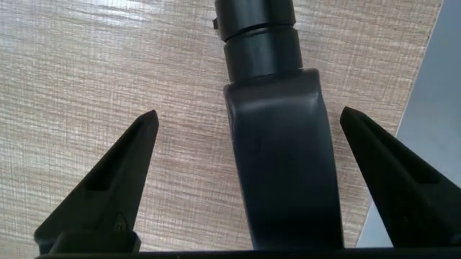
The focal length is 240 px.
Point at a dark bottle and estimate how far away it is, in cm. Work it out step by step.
Position in the image: (274, 100)
Edge pixels: (231, 131), (326, 116)
Apparent size = sqrt((326 - 231)^2 + (131 - 116)^2) = 96 px
True size: about 3.3 cm
Distance = focal length * true size / apparent size = 240 * 3.3 / 96 = 8.2 cm
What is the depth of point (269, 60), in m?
0.089
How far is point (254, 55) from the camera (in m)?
0.090
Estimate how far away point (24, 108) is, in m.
0.152
